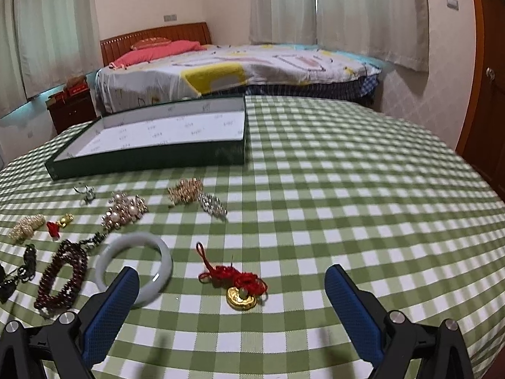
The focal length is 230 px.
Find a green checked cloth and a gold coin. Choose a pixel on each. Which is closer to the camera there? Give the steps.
Green checked cloth: pixel (356, 188), depth ≈ 23.0 cm
Gold coin: pixel (242, 304), depth ≈ 14.1 cm
Compare the depths: 14.1 < 23.0
Closer: gold coin
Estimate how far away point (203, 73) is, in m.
0.599
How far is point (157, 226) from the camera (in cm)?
20.9
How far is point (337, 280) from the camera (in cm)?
9.6
